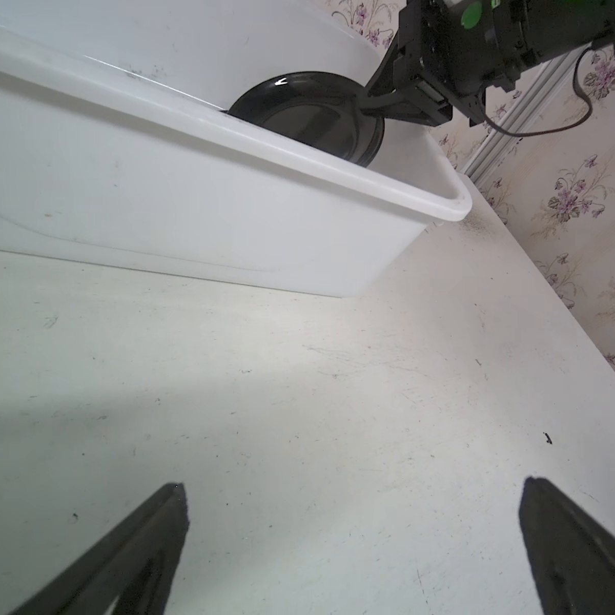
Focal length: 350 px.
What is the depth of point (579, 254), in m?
0.721
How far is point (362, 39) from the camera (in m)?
0.424
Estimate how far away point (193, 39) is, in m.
0.376
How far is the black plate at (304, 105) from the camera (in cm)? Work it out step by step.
True size ~ 12.9 cm
Edge pixels: (258, 84), (383, 133)
Size in pixels = sqrt((383 - 258)**2 + (133 - 84)**2) = 134 px
Depth = focal length * true size / size in pixels = 350 * 12.9 / 134 = 33.7 cm
